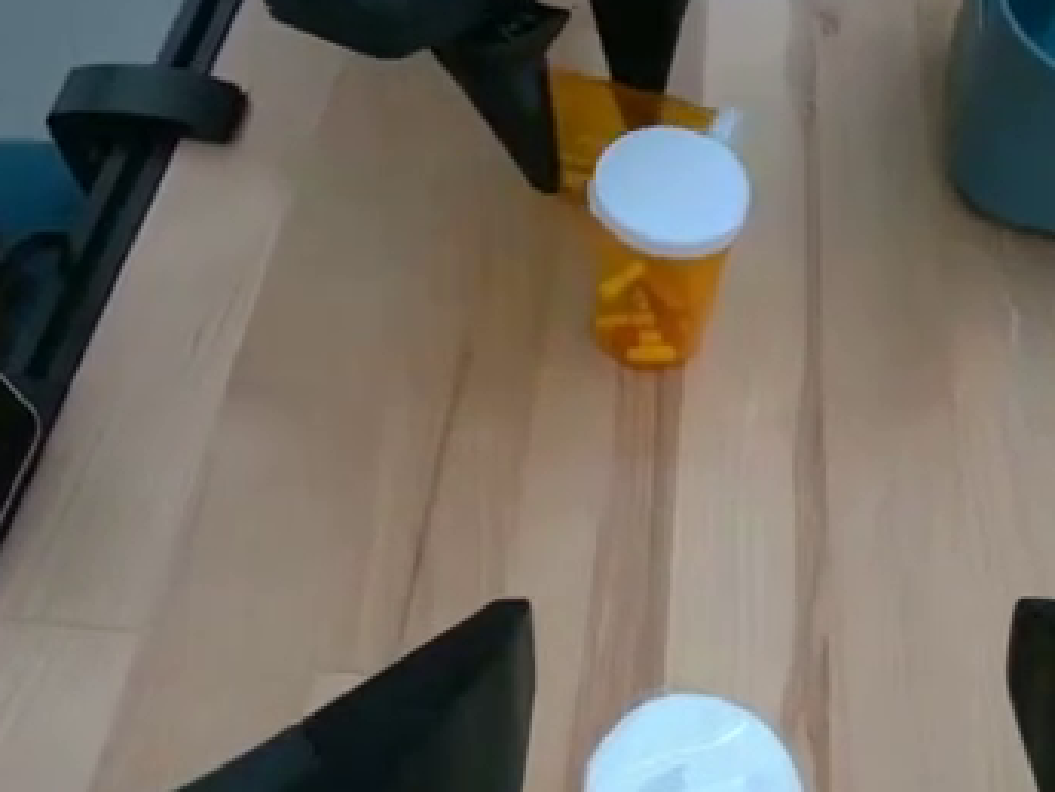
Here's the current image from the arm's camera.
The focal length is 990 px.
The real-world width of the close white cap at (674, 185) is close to 4.4 cm.
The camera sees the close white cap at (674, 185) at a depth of 27.9 cm.
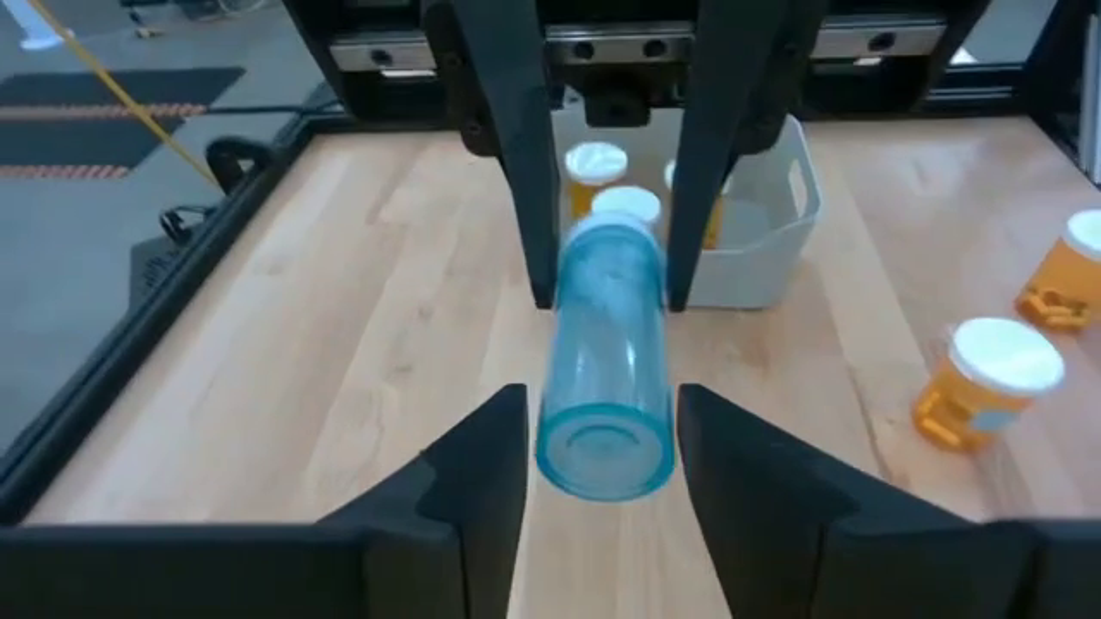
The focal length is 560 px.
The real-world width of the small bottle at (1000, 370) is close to 4.8 cm.
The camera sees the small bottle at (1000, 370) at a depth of 26.0 cm.
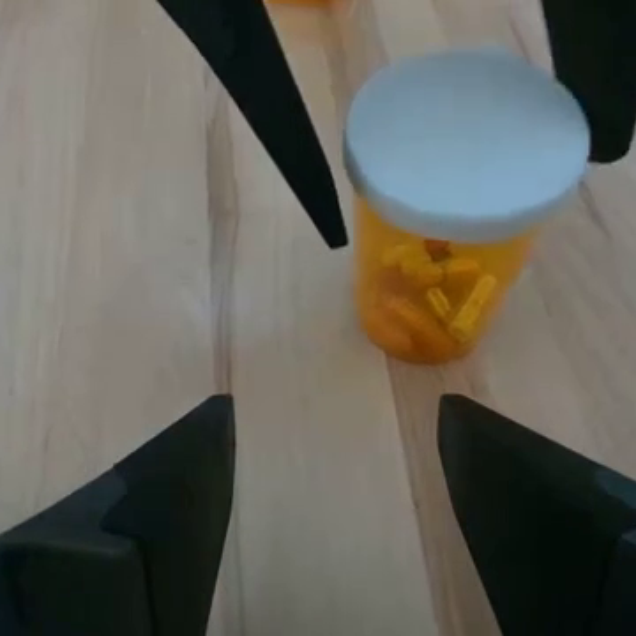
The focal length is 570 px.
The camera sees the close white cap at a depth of 10.5 cm.
